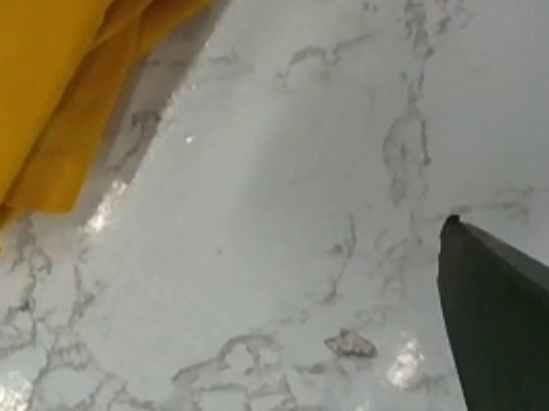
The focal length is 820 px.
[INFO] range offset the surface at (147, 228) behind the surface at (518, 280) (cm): 10.7
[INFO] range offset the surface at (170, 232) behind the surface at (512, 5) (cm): 3.8
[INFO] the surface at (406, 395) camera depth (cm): 21.5
